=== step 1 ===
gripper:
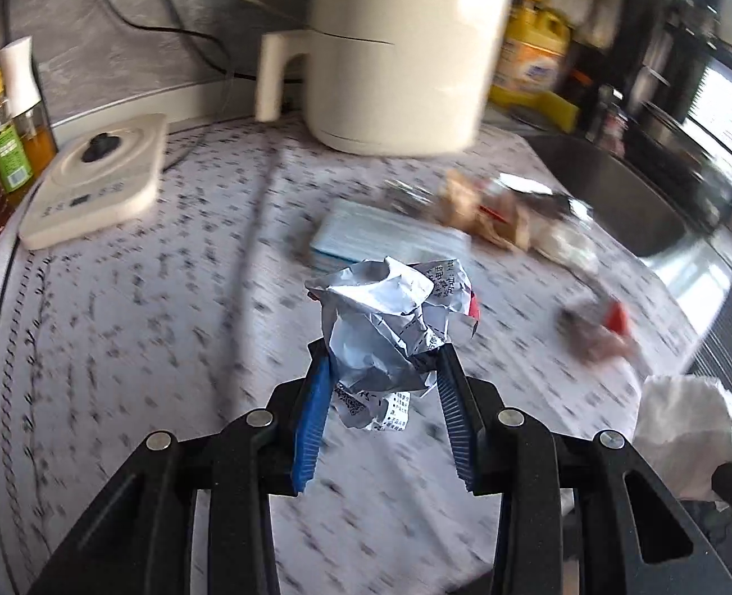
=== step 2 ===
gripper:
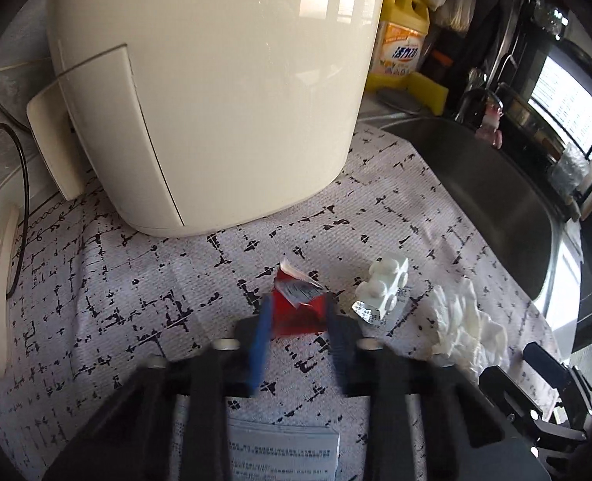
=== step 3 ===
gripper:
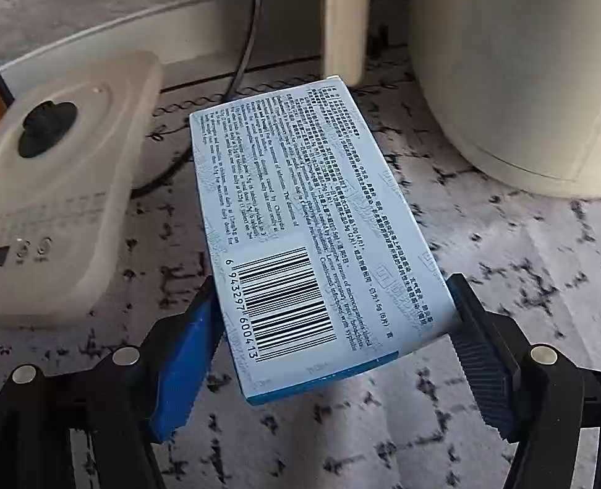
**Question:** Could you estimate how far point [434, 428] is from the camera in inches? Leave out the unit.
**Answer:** 5.1

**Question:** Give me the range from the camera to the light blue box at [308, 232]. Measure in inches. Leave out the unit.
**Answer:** 4.4

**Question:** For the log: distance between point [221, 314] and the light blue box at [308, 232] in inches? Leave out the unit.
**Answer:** 1.4

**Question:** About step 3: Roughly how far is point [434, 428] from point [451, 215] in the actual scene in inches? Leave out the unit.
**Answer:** 4.1

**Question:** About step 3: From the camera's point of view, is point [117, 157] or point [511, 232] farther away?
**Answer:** point [117, 157]

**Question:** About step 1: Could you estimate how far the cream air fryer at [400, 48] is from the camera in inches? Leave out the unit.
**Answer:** 10.1

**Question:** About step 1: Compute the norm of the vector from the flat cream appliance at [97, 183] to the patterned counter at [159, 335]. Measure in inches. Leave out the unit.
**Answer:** 7.8

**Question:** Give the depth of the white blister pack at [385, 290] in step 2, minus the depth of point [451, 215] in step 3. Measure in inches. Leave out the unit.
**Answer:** -2.1

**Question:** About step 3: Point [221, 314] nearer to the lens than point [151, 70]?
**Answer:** yes

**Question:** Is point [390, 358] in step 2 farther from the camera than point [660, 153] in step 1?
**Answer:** no

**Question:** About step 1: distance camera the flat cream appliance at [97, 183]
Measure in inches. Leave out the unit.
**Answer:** 10.2

